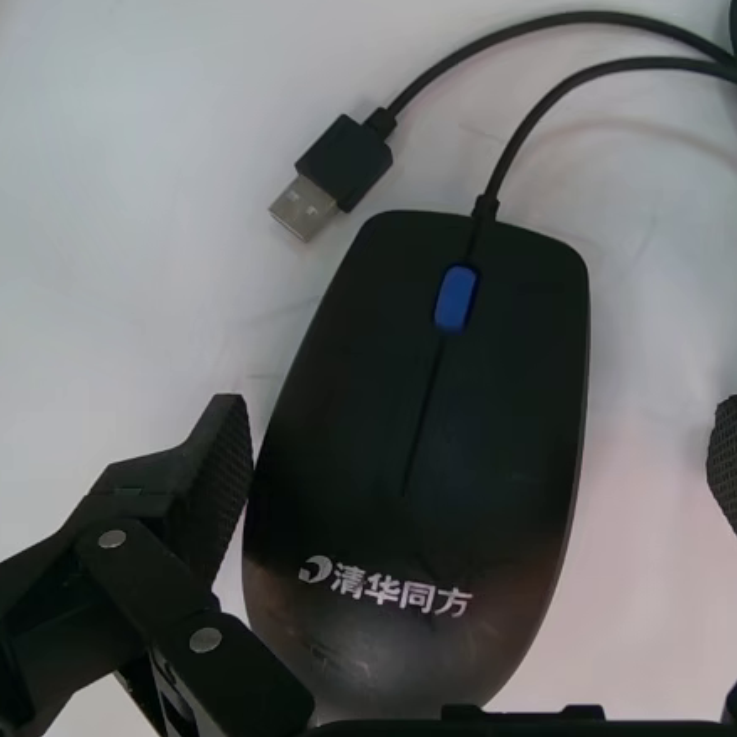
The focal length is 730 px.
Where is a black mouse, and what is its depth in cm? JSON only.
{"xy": [420, 450], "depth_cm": 12.5}
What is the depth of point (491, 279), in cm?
14.2
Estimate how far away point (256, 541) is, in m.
0.129
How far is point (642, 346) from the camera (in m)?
0.171
